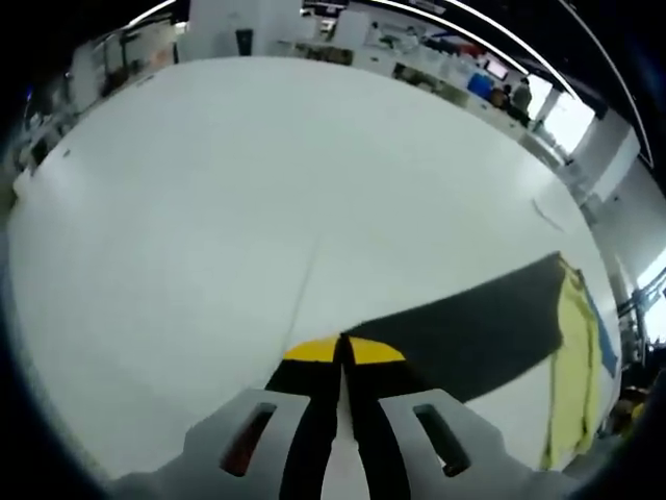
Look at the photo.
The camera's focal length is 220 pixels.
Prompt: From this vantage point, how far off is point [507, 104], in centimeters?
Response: Roughly 150.0 cm

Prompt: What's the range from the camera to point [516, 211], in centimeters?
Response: Roughly 31.5 cm

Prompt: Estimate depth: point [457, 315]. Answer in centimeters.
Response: Roughly 17.2 cm

